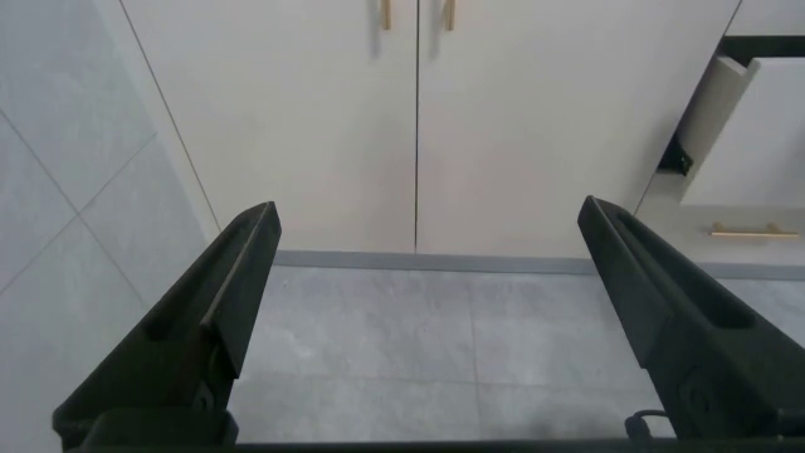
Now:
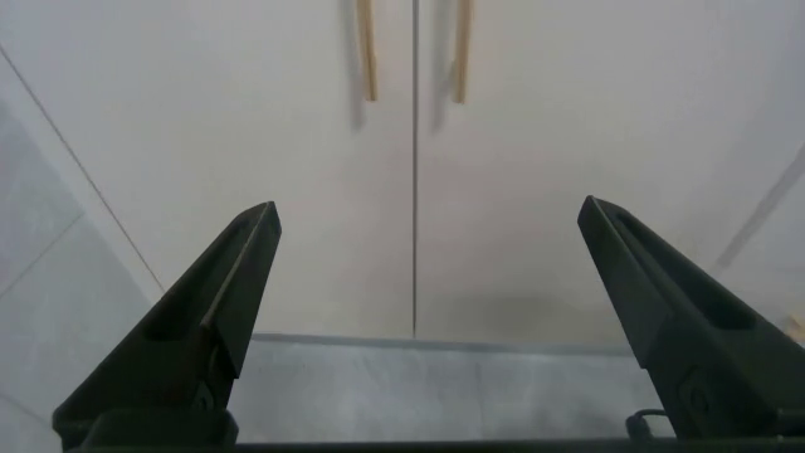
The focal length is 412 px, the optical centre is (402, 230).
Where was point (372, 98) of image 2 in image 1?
[387, 27]
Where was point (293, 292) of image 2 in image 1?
[319, 203]
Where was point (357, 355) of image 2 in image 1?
[367, 276]
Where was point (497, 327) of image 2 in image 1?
[482, 240]
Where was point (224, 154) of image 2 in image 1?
[277, 75]
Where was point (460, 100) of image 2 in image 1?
[451, 27]
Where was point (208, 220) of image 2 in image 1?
[258, 134]
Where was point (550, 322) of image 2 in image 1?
[524, 235]
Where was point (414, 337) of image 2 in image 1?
[416, 251]
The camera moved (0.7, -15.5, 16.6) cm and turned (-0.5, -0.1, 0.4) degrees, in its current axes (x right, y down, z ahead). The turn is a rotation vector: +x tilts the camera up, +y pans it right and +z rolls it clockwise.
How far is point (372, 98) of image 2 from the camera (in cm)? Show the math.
Same point in image 1: (387, 27)
Lens distortion: small
Without the rotation = (387, 27) rotated by (0.5, 0.1, -0.4) degrees = (386, 23)
Disparity in y = 23 − 98 = -75 px
Pixels from centre = 23 − 230 = -207 px
Depth = (focal length × move down − pixels from centre × move ahead) / disparity = (412 × (-15.5) − (-207) × 16.6) / (-75) = (-6386 − (-3436.2)) / (-75) = -2949.8 / (-75) = 39.3 cm
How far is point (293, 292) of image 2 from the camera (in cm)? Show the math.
Same point in image 1: (319, 203)
Lens distortion: small
Without the rotation = (319, 203) rotated by (0.5, 0.1, -0.4) degrees = (319, 200)
Disparity in y = 200 − 292 = -92 px
Pixels from centre = 200 − 230 = -30 px
Depth = (focal length × move down − pixels from centre × move ahead) / disparity = (412 × (-15.5) − (-30) × 16.6) / (-92) = (-6386 − (-498)) / (-92) = -5888 / (-92) = 64.0 cm
